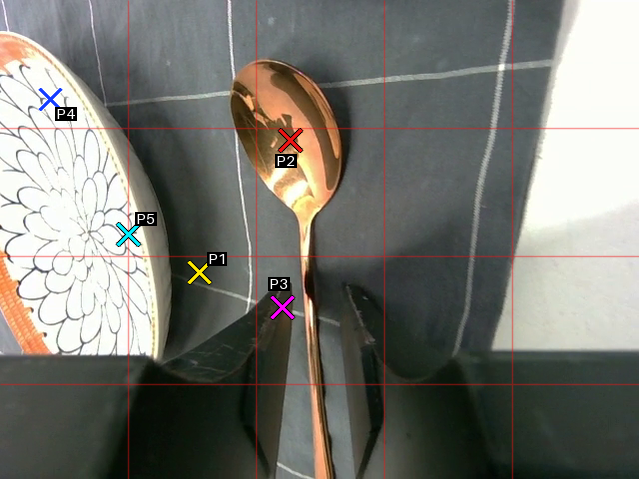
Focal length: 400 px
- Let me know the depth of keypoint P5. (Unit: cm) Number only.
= 21.0
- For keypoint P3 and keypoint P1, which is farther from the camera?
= keypoint P1
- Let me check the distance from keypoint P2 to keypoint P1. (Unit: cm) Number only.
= 9.5
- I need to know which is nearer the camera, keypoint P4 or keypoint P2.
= keypoint P2
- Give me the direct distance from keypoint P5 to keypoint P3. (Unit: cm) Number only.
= 13.0
